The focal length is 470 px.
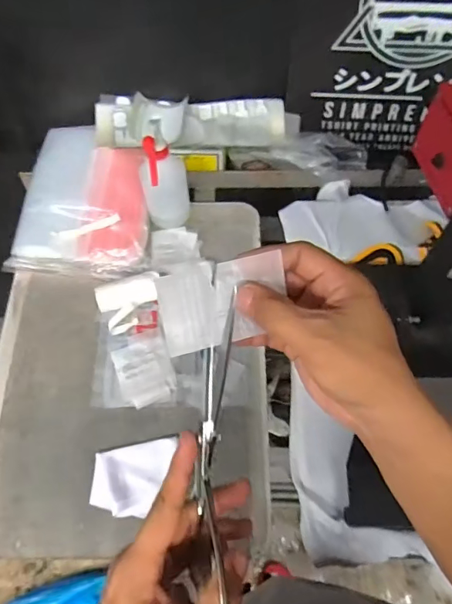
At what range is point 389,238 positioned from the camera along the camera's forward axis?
794 millimetres

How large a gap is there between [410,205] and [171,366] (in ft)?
1.623

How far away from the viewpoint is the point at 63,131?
0.897 meters

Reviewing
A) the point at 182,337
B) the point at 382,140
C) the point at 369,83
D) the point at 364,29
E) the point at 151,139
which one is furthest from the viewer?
the point at 382,140

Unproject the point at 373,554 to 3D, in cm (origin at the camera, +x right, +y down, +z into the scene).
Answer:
(18.6, 31.8, 58.9)

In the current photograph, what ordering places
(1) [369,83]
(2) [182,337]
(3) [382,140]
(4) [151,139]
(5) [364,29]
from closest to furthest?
1. (2) [182,337]
2. (4) [151,139]
3. (5) [364,29]
4. (1) [369,83]
5. (3) [382,140]

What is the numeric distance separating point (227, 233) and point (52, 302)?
12.15 inches

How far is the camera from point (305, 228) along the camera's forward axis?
81.7 centimetres

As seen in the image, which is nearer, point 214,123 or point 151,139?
point 151,139

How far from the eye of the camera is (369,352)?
0.269m

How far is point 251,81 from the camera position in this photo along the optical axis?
2.701 feet

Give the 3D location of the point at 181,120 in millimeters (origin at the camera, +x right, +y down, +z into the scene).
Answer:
(-75, -307, 794)

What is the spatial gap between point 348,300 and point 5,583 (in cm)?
145.4

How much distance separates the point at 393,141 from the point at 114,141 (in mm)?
511

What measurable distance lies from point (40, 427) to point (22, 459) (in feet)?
0.156

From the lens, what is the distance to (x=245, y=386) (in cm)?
67.8

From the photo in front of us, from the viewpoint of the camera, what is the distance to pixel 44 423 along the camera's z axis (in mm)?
673

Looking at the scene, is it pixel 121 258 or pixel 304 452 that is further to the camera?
pixel 121 258

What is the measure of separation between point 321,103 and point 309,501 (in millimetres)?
647

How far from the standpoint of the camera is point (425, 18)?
2.259 ft

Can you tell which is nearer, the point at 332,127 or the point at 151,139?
the point at 151,139

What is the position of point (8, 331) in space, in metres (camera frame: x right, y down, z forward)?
(-0.341, 0.047, 0.733)

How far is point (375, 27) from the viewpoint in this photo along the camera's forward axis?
0.701 metres
